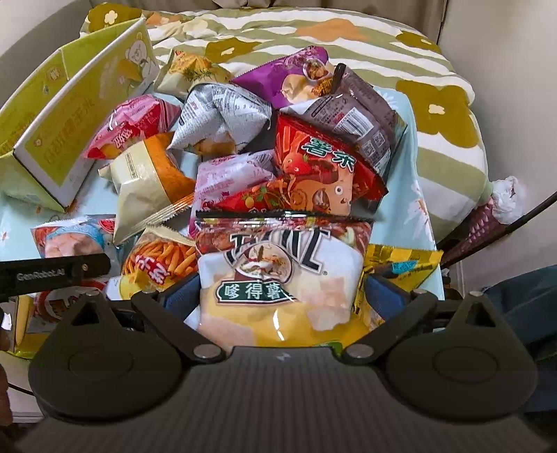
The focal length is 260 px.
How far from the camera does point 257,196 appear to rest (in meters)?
0.17

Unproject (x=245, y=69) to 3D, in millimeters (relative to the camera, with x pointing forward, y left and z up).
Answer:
(647, 102, 414)

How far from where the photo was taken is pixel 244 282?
112 millimetres

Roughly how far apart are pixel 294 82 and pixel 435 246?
0.21m

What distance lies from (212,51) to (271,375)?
3.170ft

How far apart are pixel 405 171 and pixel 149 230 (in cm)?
23.2

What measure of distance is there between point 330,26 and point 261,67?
30.54 inches

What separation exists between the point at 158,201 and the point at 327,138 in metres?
0.15

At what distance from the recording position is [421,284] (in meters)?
0.15

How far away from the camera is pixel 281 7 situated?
0.98 meters

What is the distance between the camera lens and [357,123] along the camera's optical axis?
0.20 meters

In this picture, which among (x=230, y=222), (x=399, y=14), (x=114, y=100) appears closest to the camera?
(x=230, y=222)

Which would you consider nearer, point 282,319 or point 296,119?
point 282,319

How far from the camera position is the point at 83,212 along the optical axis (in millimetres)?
247

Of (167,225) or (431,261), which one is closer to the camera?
(431,261)

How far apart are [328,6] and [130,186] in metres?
1.40

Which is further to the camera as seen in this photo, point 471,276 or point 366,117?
point 471,276

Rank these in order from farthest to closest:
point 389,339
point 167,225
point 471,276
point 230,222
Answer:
point 471,276, point 167,225, point 230,222, point 389,339

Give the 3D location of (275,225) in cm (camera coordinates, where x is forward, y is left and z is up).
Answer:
(13.1, 0.3, -0.5)

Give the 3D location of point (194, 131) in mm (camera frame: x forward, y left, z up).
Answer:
(216, 79, 76)

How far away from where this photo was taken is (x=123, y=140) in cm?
23.7

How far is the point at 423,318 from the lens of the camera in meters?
0.07

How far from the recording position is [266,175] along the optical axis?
0.20 meters
